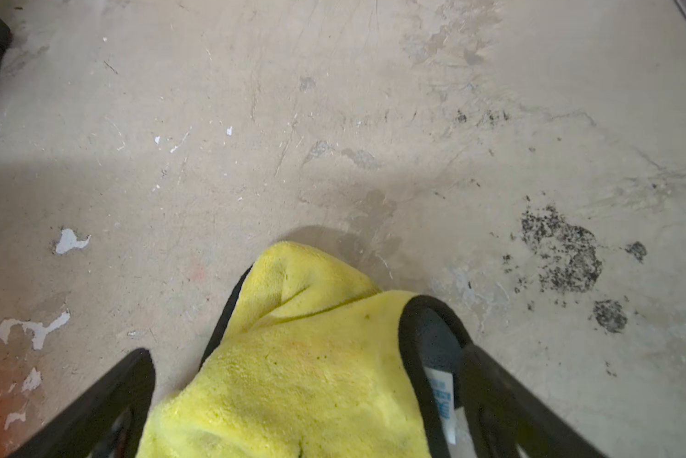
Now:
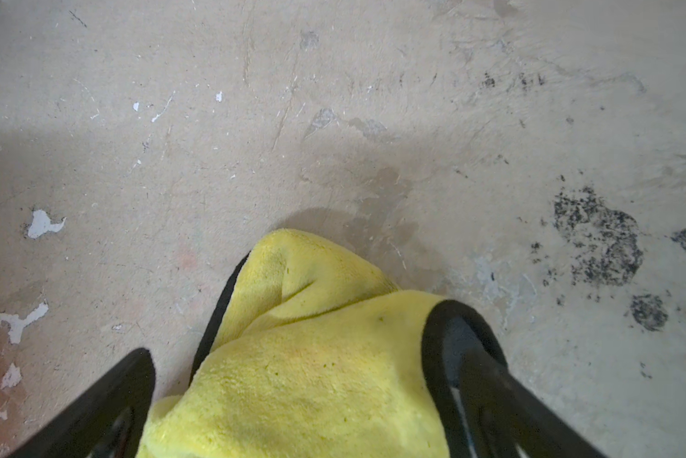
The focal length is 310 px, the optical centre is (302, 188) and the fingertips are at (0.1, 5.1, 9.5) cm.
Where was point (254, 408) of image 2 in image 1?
[255, 391]
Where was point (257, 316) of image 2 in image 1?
[258, 319]
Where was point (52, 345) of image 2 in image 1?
[71, 351]
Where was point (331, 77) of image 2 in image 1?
[326, 114]
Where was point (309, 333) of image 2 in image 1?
[304, 329]
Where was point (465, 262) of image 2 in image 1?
[445, 272]
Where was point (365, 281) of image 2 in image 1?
[354, 286]
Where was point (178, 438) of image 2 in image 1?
[188, 413]
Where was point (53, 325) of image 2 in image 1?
[73, 332]
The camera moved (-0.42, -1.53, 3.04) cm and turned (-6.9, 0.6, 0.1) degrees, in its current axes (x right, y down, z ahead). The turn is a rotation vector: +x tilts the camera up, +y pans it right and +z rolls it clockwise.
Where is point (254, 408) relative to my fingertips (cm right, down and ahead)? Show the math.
In image 1: (255, 391)
Lens distortion: small
With the camera's turn undone = (255, 391) rotated by (6.9, -0.6, -0.1) degrees = (255, 342)
Disparity in y = 342 - 408 = -66 px
Pixels from centre = 342 - 188 = 154 px
Depth = (focal length · move down - pixels from centre · move ahead) / disparity = (310 · (-1.53) - 154 · 3.04) / (-66) = (-474.3 - 468.16) / (-66) = -942.46 / (-66) = 14.3 cm
Right of the camera ≈ -2.2 cm
Down from the camera ≈ 9.5 cm
Offset = (right, down, depth) - fingertips = (-2.2, 9.5, 14.3) - (0.1, 5.1, 9.5) = (-2.3, 4.4, 4.8) cm
Would the fingertips close on that exact spot? no
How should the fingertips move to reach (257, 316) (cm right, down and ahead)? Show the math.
In image 1: (258, 319)
Lens distortion: small
With the camera's turn undone = (258, 319) rotated by (6.9, -0.6, -0.1) degrees = (257, 277)
Disparity in y = 277 - 316 = -39 px
Pixels from centre = 277 - 188 = 89 px
Depth = (focal length · move down - pixels from centre · move ahead) / disparity = (310 · (-1.53) - 89 · 3.04) / (-39) = (-474.3 - 270.56) / (-39) = -744.86 / (-39) = 19.1 cm
Right of the camera ≈ -2.8 cm
Down from the camera ≈ 7.3 cm
Offset = (right, down, depth) - fingertips = (-2.8, 7.3, 19.1) - (0.1, 5.1, 9.5) = (-2.9, 2.2, 9.6) cm
Would the fingertips close on that exact spot? no
